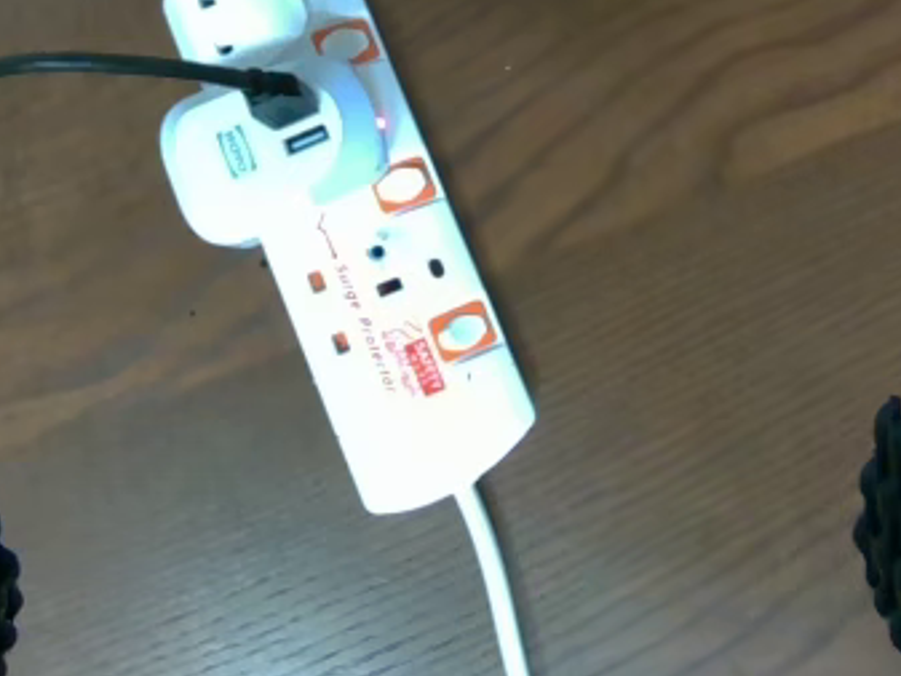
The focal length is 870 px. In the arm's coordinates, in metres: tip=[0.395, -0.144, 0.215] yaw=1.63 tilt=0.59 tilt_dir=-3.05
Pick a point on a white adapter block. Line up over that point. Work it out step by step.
White adapter block: at (319, 188)
Spot straight below the gripper: (419, 413)
Error right in the picture ~ -0.032 m
Error up in the picture ~ 0.071 m
Picture right, in the arm's axes = (cos(yaw), sin(yaw)) = (cos(1.63), sin(1.63)) = (-0.059, 0.998)
Picture up, in the arm's axes = (-sin(yaw), cos(yaw)) = (-0.998, -0.059)
Move = error right * picture right + error up * picture up = -0.032 * (-0.059, 0.998) + 0.071 * (-0.998, -0.059) = (-0.069, -0.036) m
New position = tip + move = (0.395, -0.144) + (-0.069, -0.036) = (0.326, -0.180) m
Distance to move = sqrt((-0.069)**2 + (-0.036)**2) = 0.078 m
Lined up before moving (within 0.02 m)? 0.078 >= 0.02, so no
